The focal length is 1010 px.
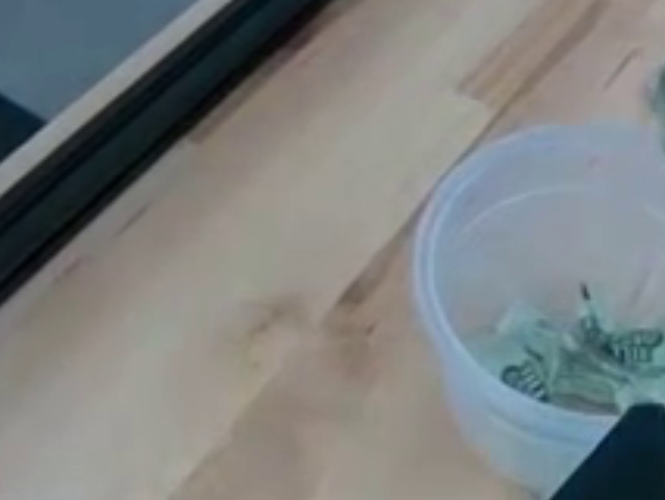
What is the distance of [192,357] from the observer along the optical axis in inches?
14.64

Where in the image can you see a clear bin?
(591, 295)

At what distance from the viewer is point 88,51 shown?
169.1 cm

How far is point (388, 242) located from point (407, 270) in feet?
0.05

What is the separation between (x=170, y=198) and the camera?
1.351 feet

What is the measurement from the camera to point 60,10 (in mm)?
1750

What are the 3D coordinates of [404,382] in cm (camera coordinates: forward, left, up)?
(36.0, -2.6, -4.7)

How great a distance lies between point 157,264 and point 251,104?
8.2 cm

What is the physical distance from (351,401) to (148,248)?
98 mm

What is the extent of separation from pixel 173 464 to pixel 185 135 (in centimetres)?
13.9

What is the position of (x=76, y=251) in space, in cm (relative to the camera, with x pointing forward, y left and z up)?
(40.0, 8.9, -0.1)

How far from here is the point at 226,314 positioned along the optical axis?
38.1cm

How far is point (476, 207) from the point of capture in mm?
311

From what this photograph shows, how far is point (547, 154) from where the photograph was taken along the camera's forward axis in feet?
1.01

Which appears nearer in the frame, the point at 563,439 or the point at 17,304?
the point at 563,439

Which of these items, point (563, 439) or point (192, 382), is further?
point (192, 382)

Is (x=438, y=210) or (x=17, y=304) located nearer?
(x=438, y=210)

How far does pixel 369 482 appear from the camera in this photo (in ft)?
1.12
